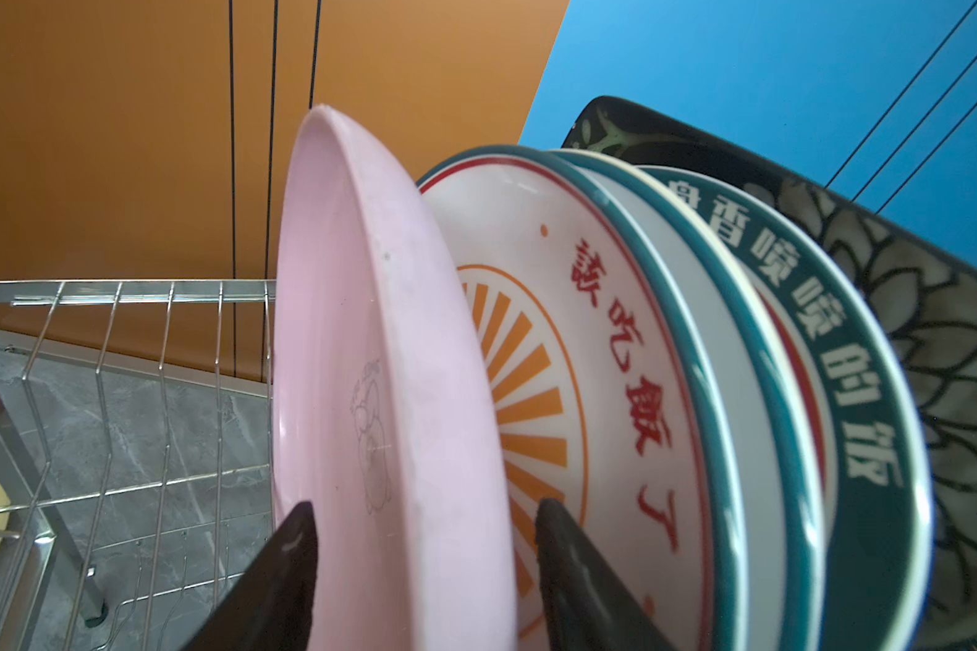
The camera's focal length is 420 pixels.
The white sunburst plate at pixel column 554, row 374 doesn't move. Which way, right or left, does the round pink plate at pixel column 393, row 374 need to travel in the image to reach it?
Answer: Right.
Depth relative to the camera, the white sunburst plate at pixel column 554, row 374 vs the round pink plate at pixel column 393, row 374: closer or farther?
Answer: Farther.
